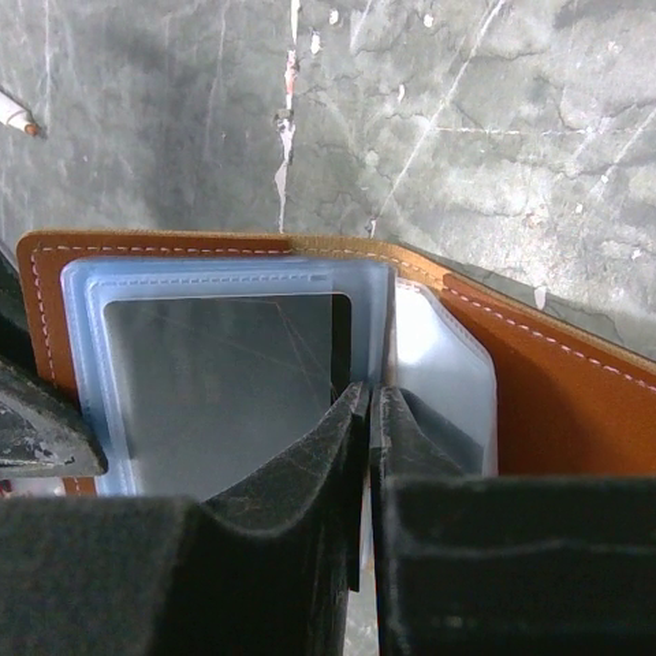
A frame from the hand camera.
- sideways move needed to align with the leather cover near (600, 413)?
a: left by 4 cm
b: right by 4 cm
- b
